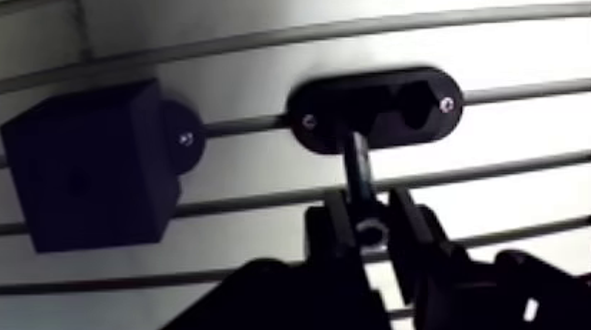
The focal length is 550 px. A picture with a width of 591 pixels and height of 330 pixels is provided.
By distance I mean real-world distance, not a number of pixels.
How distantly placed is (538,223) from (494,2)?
15.5cm

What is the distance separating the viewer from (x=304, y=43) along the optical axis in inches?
12.33

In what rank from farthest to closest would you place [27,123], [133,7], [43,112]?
[133,7] > [43,112] > [27,123]

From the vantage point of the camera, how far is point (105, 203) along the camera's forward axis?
26.8cm

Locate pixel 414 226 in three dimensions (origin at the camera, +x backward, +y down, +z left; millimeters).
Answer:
(-154, 18, -34)

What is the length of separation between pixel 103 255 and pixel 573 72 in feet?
1.102

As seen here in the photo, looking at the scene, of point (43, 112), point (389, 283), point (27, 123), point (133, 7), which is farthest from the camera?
point (389, 283)

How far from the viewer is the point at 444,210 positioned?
349mm

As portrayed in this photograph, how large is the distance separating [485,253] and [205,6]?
9.64 inches

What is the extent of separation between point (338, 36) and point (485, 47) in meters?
0.091

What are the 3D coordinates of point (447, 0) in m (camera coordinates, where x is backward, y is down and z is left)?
(-0.306, -0.097, -0.090)

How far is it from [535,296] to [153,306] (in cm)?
30.2

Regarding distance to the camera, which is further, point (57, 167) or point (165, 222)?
point (165, 222)

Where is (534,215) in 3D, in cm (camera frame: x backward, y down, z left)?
(-35.2, 3.5, -16.5)

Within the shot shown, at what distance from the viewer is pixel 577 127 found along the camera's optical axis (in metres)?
0.333

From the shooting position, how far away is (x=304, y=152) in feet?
1.099

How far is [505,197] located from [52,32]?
0.309 metres

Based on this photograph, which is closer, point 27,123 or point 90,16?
point 27,123

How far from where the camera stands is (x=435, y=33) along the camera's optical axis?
31.2cm

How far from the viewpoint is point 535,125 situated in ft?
1.089

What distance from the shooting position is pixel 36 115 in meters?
0.268

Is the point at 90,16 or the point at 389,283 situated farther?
the point at 389,283

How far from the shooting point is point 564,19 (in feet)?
1.016
